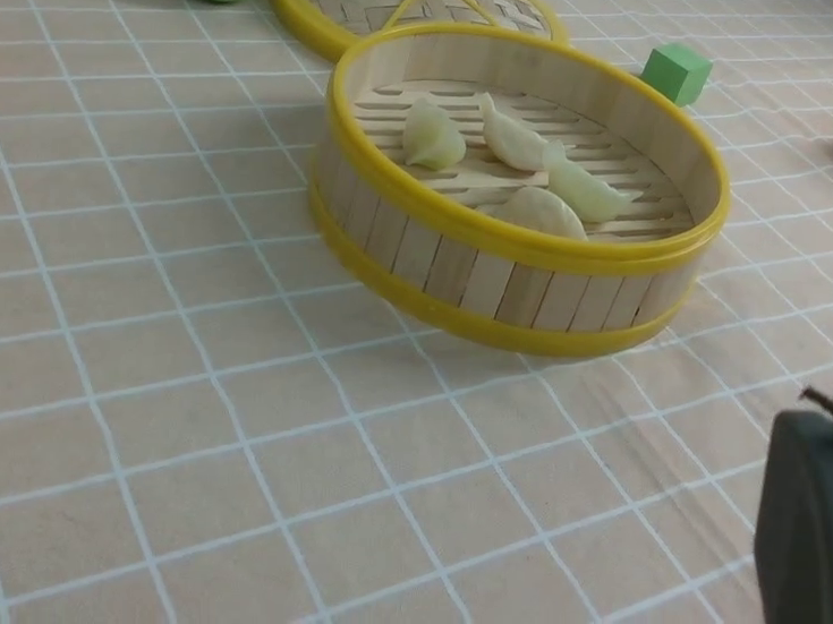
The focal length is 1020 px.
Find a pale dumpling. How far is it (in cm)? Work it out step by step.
Location: (435, 146)
Endpoints: (404, 128), (465, 142)
Size in pixels = √((465 − 404)² + (142 − 128)²) = 63 px
Physical size ≈ 3.4 cm
Distance from the camera = focal length × physical size ÷ size in pixels = 1020 × 3.4 ÷ 63 = 55.0 cm
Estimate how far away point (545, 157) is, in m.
0.570
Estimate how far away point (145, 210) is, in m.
0.502
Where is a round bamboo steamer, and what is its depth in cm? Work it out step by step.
Location: (536, 293)
Endpoints: (326, 111), (696, 270)
Size in pixels = √((696 − 326)² + (270 − 111)²) = 403 px
Physical size ≈ 20.3 cm
Distance from the camera = focal length × physical size ÷ size in pixels = 1020 × 20.3 ÷ 403 = 51.4 cm
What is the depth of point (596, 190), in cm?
55.3
